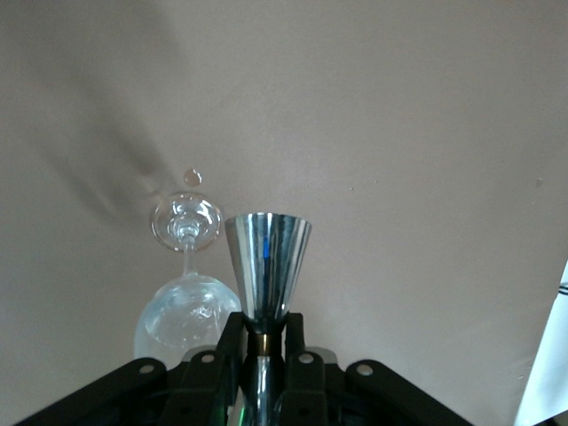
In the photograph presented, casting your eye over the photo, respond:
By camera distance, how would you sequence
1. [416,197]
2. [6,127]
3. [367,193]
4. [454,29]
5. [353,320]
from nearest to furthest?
[6,127]
[454,29]
[367,193]
[416,197]
[353,320]

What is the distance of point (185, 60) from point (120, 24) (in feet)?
0.161

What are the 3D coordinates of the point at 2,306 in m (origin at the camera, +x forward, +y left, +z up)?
(0.342, 0.285, -0.090)

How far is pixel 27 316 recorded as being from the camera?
35.6 cm

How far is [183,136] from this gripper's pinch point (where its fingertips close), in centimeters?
20.5

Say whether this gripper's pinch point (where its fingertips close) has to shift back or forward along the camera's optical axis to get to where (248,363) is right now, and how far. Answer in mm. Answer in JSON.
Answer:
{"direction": "back", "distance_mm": 27}

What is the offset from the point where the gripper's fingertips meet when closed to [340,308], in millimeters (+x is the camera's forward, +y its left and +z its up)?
(326, -87, -68)

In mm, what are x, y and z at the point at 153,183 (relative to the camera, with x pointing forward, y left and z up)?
(315, 122, 31)

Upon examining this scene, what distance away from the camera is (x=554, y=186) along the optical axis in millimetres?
472

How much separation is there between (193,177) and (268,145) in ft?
0.250

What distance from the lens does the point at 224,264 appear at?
0.390m

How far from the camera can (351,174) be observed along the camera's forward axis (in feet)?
1.207

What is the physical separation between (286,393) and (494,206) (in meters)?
0.467

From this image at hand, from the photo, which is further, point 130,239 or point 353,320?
point 353,320

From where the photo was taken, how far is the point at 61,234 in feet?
1.042

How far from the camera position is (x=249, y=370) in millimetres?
135

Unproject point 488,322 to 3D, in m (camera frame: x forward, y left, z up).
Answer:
(0.637, -0.377, -0.198)

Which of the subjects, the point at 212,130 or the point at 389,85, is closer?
the point at 212,130

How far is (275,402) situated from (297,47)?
0.859 ft

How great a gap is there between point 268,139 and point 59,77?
0.169 m

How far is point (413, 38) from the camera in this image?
0.305 meters

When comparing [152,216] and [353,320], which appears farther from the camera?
[353,320]

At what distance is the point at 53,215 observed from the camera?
30.5 centimetres

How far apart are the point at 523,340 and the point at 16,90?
914 mm

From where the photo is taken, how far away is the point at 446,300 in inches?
21.84

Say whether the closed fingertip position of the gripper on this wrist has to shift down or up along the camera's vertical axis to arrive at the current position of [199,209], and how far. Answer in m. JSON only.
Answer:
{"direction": "up", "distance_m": 0.069}

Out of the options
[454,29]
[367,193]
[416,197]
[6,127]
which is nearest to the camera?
[6,127]
